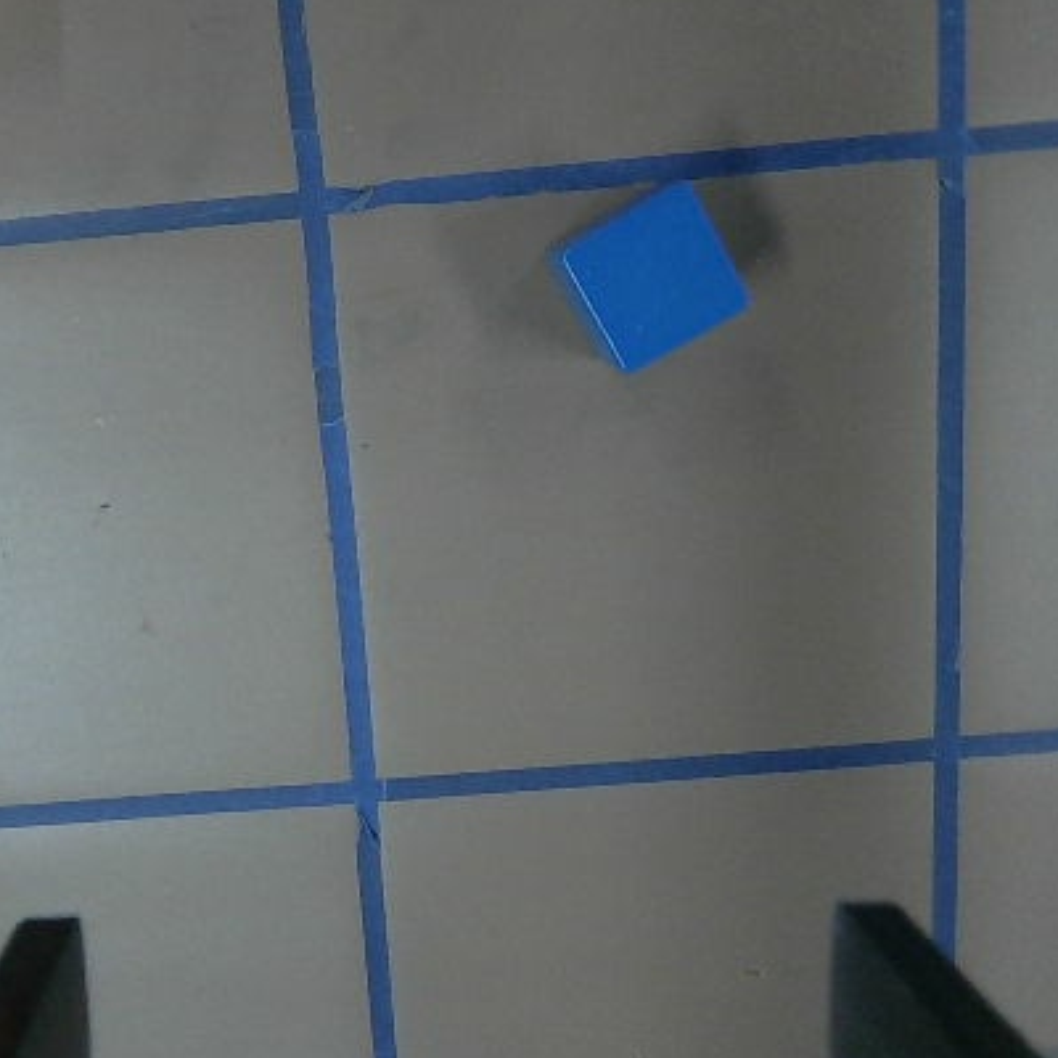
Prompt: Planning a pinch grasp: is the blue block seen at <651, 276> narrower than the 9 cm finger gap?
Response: Yes

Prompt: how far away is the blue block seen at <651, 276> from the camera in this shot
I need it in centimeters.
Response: 41.9 cm

